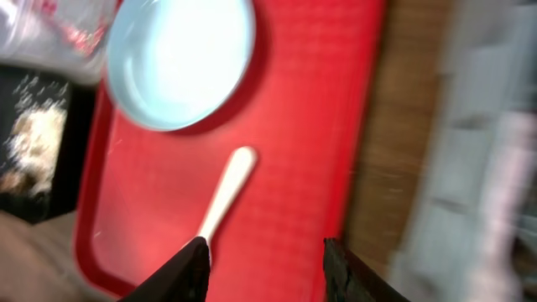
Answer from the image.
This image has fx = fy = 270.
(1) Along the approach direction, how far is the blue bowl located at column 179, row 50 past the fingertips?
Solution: 9.9in
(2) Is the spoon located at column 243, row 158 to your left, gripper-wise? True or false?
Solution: True
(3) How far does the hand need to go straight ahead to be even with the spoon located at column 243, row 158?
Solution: 6.8in
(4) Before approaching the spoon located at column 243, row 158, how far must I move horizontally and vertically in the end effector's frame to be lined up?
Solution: Left 0.9in, down 1.9in
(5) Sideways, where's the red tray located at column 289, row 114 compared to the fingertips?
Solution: Right 0.9in
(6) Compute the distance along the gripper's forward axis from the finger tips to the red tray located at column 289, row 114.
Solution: 7.3in
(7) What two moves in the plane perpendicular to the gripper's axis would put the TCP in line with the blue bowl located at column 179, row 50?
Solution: Left 3.9in, up 1.8in
